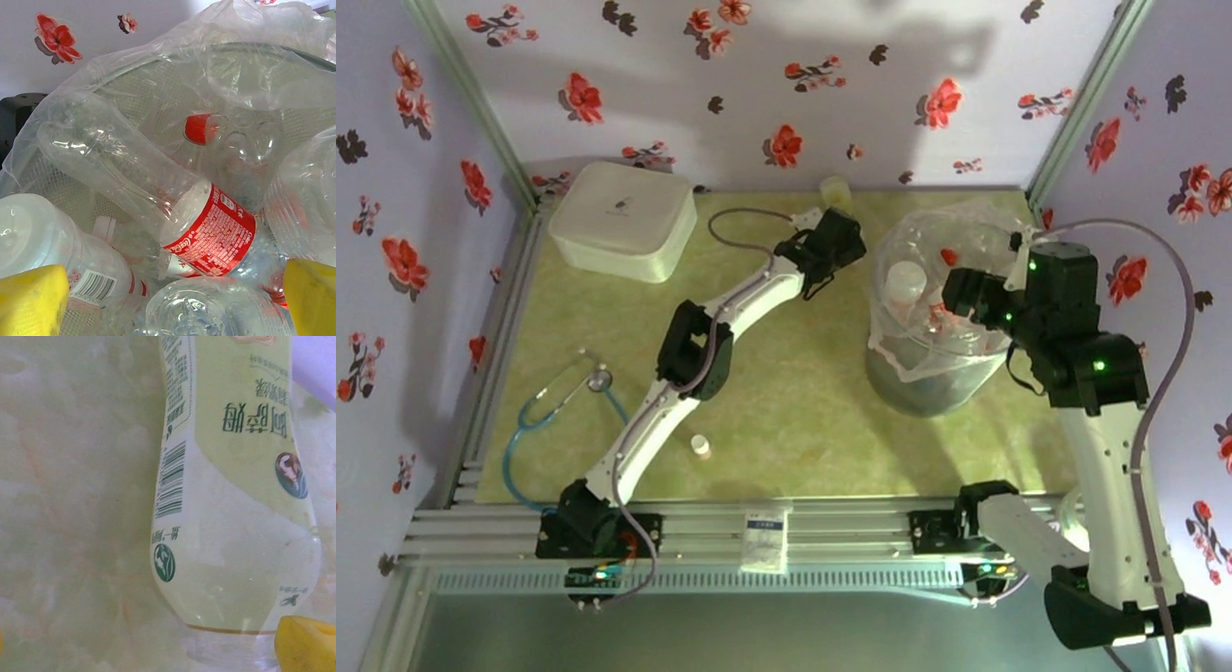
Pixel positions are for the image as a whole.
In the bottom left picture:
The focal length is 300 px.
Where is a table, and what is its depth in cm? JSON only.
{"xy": [5, 487], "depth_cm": 11.6}
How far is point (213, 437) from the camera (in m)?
0.10
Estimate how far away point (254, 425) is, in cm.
10.3
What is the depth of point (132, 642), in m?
0.13
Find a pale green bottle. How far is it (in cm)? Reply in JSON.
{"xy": [233, 527], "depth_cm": 9.4}
